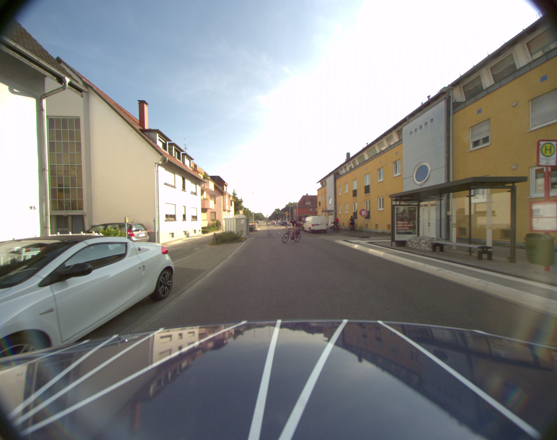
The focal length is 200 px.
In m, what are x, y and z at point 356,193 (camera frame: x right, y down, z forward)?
(9.41, -3.43, 23.84)

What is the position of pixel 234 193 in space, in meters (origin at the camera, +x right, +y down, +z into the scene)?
(-11.84, -7.67, 51.73)

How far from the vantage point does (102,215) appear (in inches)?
519

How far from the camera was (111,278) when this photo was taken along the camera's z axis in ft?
9.19

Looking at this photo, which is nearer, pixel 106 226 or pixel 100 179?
pixel 106 226

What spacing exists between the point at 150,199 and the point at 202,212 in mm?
14307

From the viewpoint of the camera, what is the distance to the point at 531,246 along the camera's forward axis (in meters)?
4.51

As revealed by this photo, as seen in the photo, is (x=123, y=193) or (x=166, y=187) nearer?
(x=123, y=193)

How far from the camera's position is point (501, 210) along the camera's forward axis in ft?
30.1

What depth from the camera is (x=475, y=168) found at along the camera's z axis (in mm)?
10270

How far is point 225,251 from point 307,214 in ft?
151

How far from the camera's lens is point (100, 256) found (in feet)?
9.35

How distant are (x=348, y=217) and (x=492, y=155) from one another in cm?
1720

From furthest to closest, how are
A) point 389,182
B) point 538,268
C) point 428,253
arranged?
1. point 389,182
2. point 428,253
3. point 538,268

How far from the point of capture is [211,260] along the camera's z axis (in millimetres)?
8699

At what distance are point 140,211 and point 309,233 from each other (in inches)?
650

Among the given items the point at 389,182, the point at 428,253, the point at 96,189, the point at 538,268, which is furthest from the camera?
the point at 389,182

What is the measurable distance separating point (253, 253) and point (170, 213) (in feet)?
30.7

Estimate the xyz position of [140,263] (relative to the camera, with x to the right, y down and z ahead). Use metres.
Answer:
(-2.46, 0.72, 3.46)

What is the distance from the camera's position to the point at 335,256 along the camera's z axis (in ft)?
28.9

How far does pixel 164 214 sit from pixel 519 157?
1983 cm

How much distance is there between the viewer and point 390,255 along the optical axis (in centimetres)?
802

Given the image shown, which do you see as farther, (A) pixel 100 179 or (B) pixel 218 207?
(B) pixel 218 207
